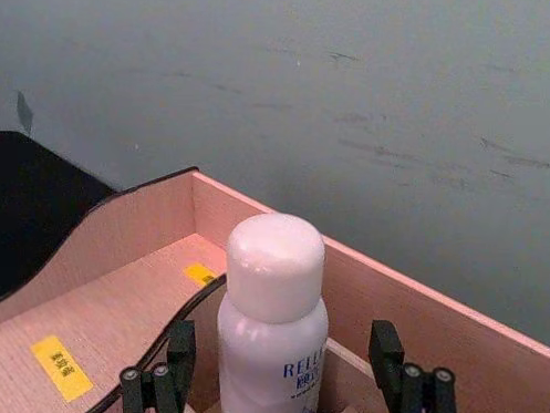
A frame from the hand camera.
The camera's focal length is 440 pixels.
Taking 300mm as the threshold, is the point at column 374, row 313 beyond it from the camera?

No

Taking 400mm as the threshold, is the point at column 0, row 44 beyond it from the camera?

Yes

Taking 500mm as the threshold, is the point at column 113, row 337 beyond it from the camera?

No

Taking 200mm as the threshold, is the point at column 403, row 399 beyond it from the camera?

No

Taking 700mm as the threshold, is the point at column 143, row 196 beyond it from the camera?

No

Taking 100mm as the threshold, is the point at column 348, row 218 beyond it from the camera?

Yes

